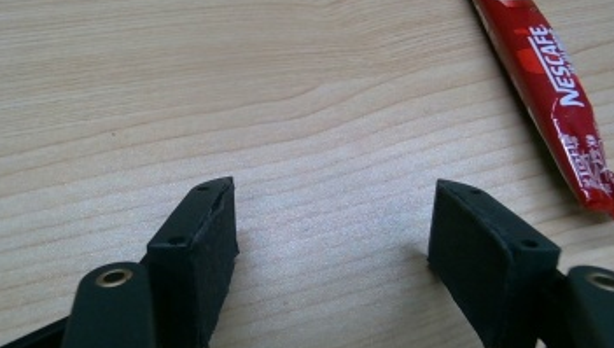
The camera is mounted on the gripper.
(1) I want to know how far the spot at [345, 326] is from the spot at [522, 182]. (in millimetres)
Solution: roughly 76 millimetres
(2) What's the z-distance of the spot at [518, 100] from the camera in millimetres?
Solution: The spot at [518, 100] sits about 146 millimetres away.
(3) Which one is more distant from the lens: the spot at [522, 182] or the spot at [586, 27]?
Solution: The more distant is the spot at [586, 27].
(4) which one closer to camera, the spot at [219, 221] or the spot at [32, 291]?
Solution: The spot at [219, 221] is in front.
